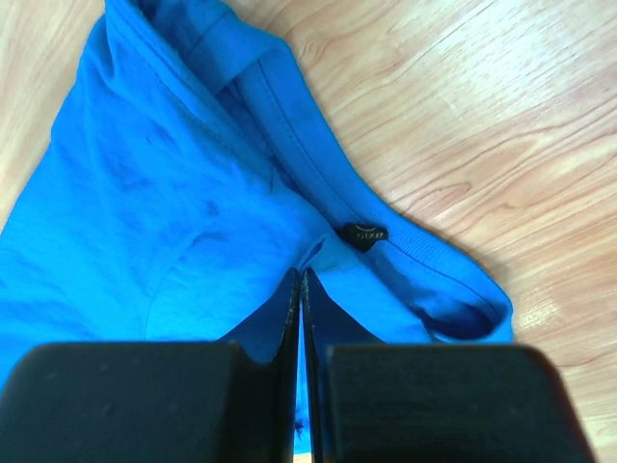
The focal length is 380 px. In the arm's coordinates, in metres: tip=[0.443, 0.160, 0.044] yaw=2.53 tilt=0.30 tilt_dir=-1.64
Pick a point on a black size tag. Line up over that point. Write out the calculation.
Black size tag: pixel (357, 235)
Spot straight below the gripper: (306, 260)
Gap right in the picture ≈ 0.021 m
Gap up in the picture ≈ 0.010 m
Picture right, in the arm's axes = (cos(yaw), sin(yaw)) = (cos(2.53), sin(2.53)) = (-0.819, 0.574)
Picture up, in the arm's axes = (-sin(yaw), cos(yaw)) = (-0.574, -0.819)
Move = gap right × picture right + gap up × picture up = 0.021 × (-0.819, 0.574) + 0.010 × (-0.574, -0.819) = (-0.023, 0.004) m
Goal = tip + move = (0.443, 0.160) + (-0.023, 0.004) = (0.420, 0.164) m
Length of the move = √((-0.023)² + 0.004²) = 0.023 m
Lined up before the move (within 0.02 m)? 0.023 ≥ 0.02, so no
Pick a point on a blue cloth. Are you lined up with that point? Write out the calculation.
Blue cloth: pixel (194, 177)
Spot straight below the gripper: (306, 260)
Gap right in the picture ≈ -0.042 m
Gap up in the picture ≈ 0.037 m
Picture right, in the arm's axes = (cos(yaw), sin(yaw)) = (cos(2.53), sin(2.53)) = (-0.819, 0.574)
Picture up, in the arm's axes = (-sin(yaw), cos(yaw)) = (-0.574, -0.819)
Move = gap right × picture right + gap up × picture up = -0.042 × (-0.819, 0.574) + 0.037 × (-0.574, -0.819) = (0.013, -0.054) m
Goal = tip + move = (0.443, 0.160) + (0.013, -0.054) = (0.456, 0.106) m
Length of the move = √(0.013² + (-0.054)²) = 0.056 m
Lined up (within 0.02 m)? 0.056 ≥ 0.02, so no
